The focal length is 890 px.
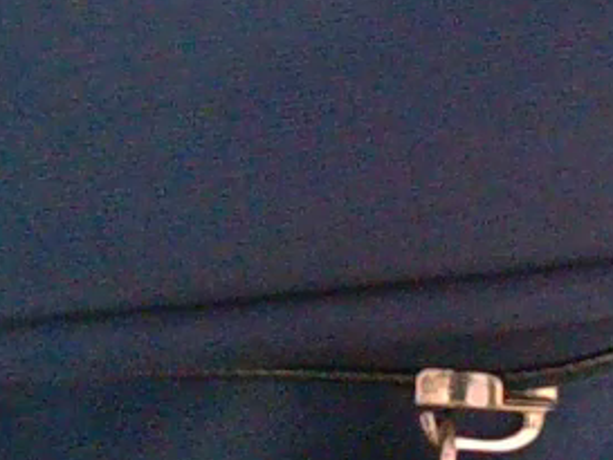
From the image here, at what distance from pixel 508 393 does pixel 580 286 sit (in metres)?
0.016

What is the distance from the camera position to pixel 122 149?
0.081 meters

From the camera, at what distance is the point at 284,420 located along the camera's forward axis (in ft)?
0.313

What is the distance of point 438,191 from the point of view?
83mm

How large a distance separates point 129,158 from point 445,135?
0.094 feet

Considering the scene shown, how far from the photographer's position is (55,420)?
0.315 ft

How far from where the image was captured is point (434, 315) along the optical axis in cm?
8.7

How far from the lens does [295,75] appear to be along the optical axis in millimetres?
80

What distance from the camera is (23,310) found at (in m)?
0.086

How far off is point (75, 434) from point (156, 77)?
40mm

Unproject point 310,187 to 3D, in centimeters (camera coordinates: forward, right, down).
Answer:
(8.3, 0.1, -0.4)

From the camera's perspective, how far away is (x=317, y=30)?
79mm

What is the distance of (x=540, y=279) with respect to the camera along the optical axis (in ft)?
0.286

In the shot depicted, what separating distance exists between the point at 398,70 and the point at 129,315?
34mm

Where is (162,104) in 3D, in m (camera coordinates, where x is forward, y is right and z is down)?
(0.080, -0.012, -0.011)

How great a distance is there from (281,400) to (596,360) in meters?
0.035

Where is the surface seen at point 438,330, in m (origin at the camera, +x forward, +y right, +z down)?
(0.089, 0.013, 0.010)

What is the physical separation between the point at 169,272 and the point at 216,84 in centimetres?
1.8
